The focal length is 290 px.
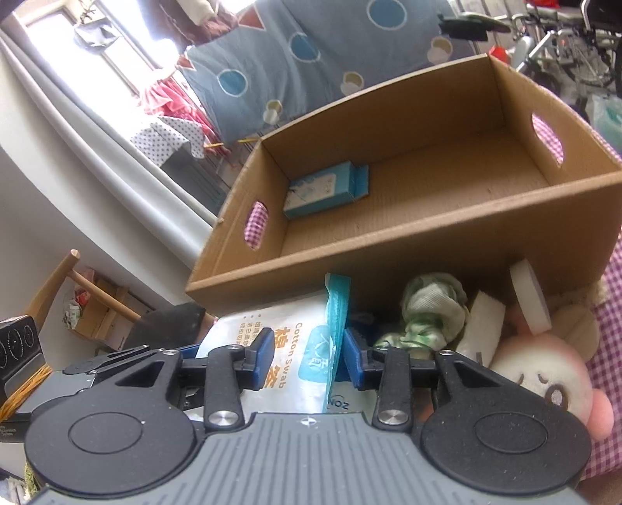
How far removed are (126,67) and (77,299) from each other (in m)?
1.831

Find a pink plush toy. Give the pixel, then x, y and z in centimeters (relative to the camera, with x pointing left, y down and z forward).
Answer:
[544,381], at (-12.0, 5.9, 10.4)

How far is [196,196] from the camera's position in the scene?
142.5 centimetres

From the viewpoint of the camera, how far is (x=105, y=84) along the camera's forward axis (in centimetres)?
144.2

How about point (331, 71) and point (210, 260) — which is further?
point (331, 71)

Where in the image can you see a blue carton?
(323, 189)

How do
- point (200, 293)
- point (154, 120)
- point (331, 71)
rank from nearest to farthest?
point (200, 293), point (154, 120), point (331, 71)

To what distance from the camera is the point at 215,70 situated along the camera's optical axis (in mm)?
1463

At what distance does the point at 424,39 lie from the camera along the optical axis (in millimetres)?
1092

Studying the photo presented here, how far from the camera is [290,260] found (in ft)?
0.636

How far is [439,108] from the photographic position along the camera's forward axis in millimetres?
314

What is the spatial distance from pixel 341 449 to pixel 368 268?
0.461ft

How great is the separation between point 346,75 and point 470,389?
173.9cm

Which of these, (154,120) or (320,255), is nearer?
(320,255)

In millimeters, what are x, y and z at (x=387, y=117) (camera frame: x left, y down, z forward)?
(-103, -198, 343)

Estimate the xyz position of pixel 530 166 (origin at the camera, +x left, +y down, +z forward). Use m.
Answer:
(-0.254, -0.114, 0.250)

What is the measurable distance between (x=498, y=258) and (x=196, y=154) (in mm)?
1614

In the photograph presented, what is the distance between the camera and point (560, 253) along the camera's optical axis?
0.140 metres

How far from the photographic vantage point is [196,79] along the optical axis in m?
1.517
